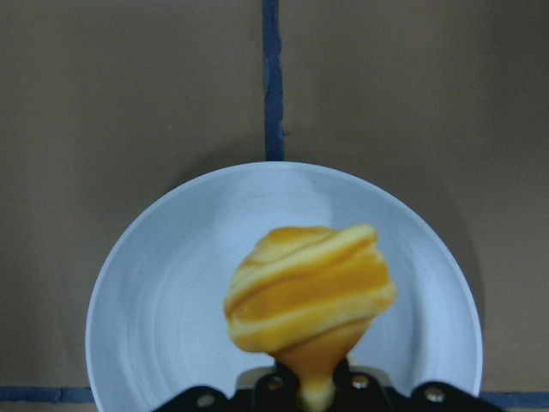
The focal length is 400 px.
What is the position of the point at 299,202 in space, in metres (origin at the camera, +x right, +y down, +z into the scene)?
(0.012, -0.002, 0.210)

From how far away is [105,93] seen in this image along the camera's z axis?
21.9cm

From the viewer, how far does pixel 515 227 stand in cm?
21.0

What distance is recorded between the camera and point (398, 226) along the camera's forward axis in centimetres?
19.8

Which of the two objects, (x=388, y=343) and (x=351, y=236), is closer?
(x=351, y=236)

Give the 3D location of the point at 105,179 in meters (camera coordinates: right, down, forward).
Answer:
(-0.097, -0.015, 0.226)

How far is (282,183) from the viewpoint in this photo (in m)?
0.20

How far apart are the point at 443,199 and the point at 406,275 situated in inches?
1.78

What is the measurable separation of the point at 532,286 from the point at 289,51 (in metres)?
0.18

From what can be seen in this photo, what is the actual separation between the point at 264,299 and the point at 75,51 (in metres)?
0.18

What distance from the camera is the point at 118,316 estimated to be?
0.22 m

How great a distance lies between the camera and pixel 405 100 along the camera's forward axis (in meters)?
0.21

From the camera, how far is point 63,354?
242 millimetres

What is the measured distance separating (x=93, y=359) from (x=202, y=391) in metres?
0.13

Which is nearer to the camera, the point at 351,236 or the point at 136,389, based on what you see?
the point at 351,236

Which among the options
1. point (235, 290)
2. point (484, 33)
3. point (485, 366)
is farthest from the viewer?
point (485, 366)

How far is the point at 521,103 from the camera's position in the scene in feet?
0.66

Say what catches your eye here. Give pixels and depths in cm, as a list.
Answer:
- loaf [309, 293]: 12.7 cm
- plate [164, 300]: 22.7 cm
